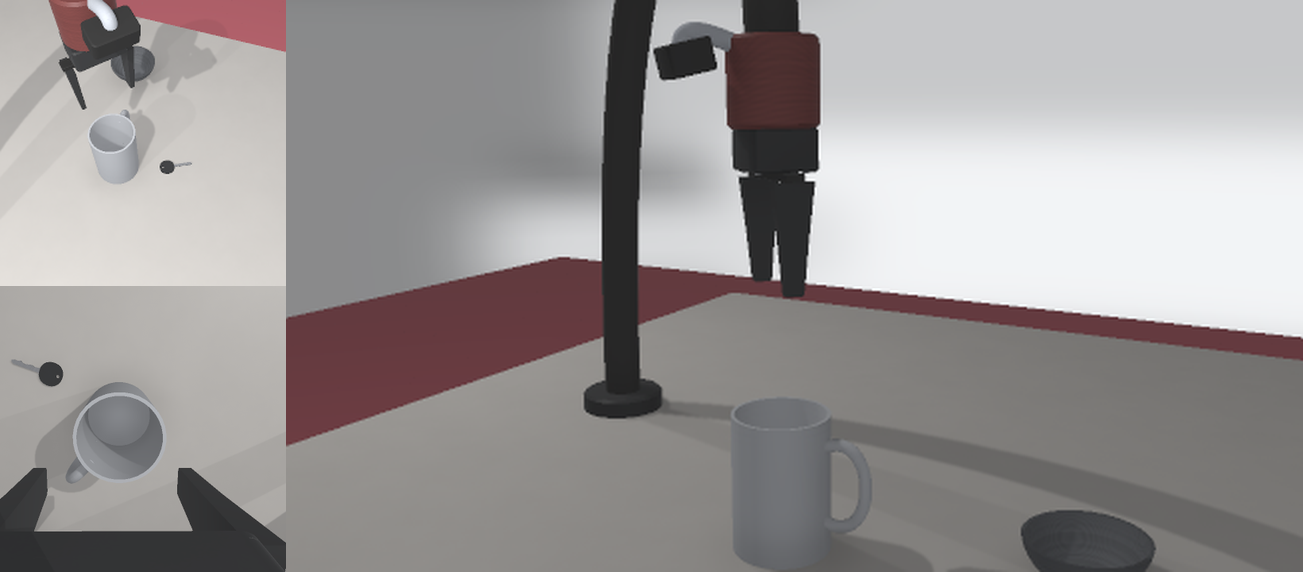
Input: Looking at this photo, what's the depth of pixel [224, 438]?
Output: 38.7 cm
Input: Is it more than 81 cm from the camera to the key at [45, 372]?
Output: no
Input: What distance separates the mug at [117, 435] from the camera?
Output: 37.2 cm
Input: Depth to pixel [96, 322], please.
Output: 34.5 cm
